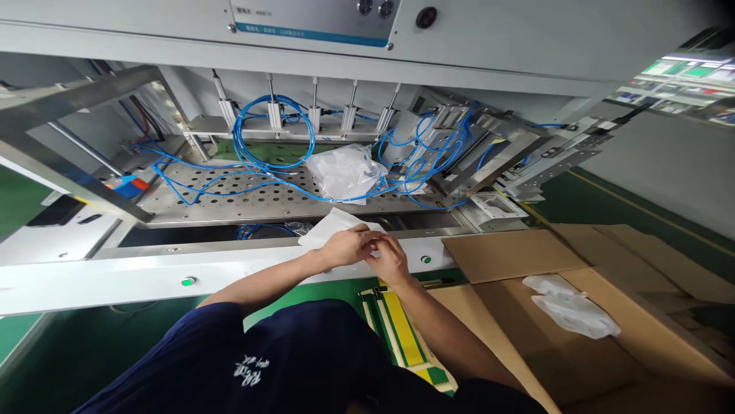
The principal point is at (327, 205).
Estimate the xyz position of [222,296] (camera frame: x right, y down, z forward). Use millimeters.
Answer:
(-172, 198, 296)

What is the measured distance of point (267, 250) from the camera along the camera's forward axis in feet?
1.660

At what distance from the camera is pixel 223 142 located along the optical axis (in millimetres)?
808

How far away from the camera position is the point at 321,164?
0.708m

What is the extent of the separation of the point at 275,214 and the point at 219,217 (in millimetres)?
176

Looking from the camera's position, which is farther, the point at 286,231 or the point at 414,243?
the point at 286,231

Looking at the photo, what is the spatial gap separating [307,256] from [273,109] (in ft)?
2.166

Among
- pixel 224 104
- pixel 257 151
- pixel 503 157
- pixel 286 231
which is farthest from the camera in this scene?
pixel 286 231

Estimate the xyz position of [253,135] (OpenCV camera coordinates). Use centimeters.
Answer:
(-41.6, -53.1, 101.9)

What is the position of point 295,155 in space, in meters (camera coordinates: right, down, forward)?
(-0.146, -0.311, 0.846)

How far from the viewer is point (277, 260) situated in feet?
1.673

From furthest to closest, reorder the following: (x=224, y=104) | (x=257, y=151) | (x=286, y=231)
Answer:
(x=286, y=231) > (x=257, y=151) > (x=224, y=104)

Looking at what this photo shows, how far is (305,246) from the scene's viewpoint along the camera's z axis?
1.558 feet

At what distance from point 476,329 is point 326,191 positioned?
66.6 cm

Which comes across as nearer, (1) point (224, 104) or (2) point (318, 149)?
(1) point (224, 104)

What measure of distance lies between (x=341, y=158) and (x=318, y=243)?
450 millimetres

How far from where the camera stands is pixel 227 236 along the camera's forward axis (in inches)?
36.64

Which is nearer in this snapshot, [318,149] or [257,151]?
[257,151]

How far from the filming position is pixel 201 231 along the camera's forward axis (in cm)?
91.5

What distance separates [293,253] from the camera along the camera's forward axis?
492 mm

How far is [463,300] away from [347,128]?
2.834ft

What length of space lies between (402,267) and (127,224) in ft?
2.616

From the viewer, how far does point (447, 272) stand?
1282 millimetres
